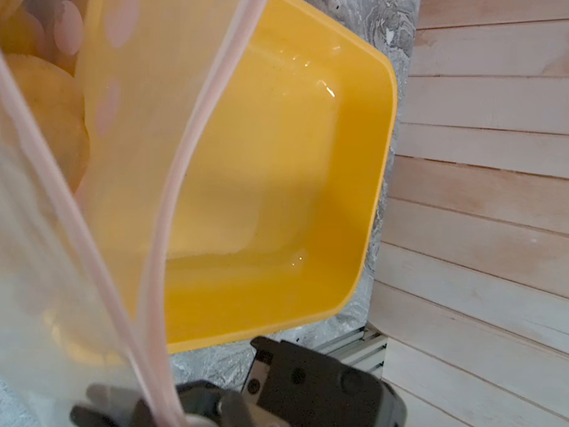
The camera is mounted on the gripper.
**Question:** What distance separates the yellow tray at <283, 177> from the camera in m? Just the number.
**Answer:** 0.448

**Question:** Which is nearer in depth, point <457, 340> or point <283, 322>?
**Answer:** point <283, 322>

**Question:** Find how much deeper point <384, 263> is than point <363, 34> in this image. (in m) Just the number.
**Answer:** 0.233

